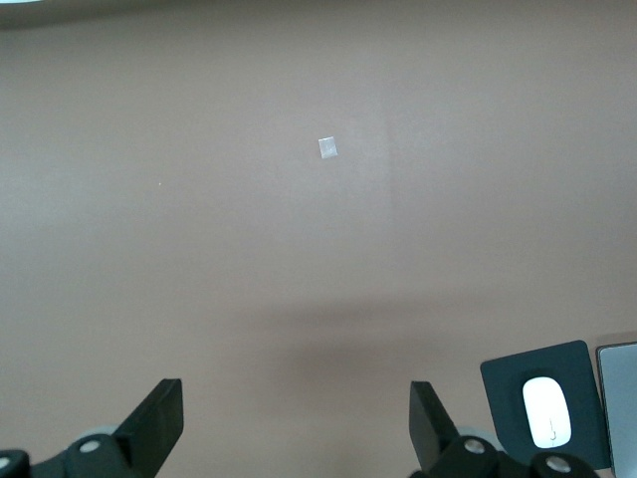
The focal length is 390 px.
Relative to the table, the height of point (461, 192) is 0 mm.
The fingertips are 445 mm off the table.
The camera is 602 mm above the table.
